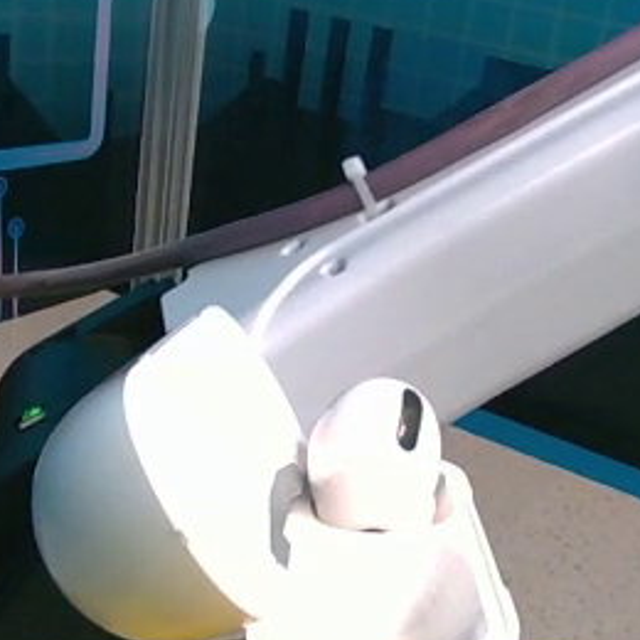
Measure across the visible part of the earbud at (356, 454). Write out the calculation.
Real size ≈ 1.4 cm
Endpoints: (306, 454), (441, 454)
Size in the image = 441 - 306 = 135 px
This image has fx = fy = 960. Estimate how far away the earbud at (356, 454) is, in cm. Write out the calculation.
Depth = focal length · real size / size in the image = 960 · 1.4 / 135 = 10.0 cm
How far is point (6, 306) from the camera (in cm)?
86.3
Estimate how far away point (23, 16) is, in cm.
77.8
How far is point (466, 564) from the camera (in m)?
0.081
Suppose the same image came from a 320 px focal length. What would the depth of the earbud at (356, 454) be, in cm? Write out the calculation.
Depth = focal length · real size / size in the image = 320 · 1.4 / 135 = 3.3 cm
